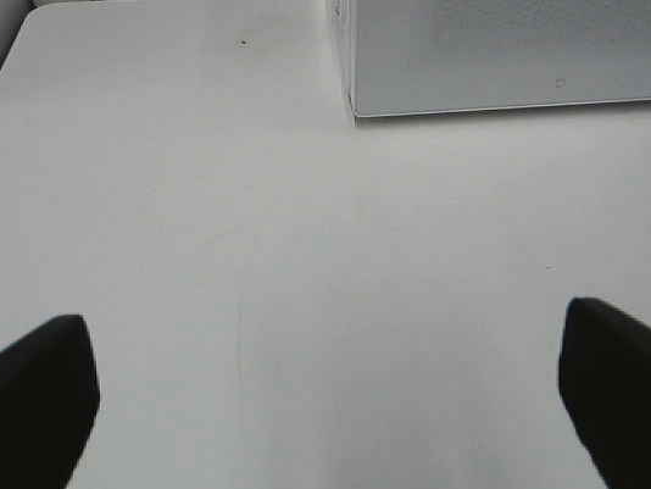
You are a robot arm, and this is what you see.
- viewer distance to the point at [200, 26] (cm): 66.1
- d(the point at [639, 333], the point at [10, 67]) (cm): 67.3
- depth at the point at [10, 67] (cm): 62.2
- further back: the point at [639, 333] or the point at [165, 274]: point at [165, 274]
- depth at the point at [646, 62] (cm): 50.8
- lens-to-point at [170, 229] distance (cm): 47.8
- measured depth of the point at [580, 60] (cm): 50.2
- est. distance the point at [200, 26] to the point at [165, 274] (cm): 33.8
